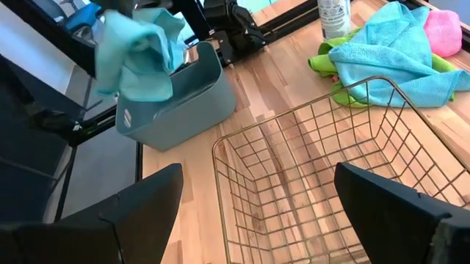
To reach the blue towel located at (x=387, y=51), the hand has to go right.
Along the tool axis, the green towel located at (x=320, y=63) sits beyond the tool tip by forty-one centimetres.
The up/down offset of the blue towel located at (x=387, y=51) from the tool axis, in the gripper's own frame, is four centimetres up.
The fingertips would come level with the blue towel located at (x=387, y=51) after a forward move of thirty-six centimetres.
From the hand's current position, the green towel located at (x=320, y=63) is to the right.
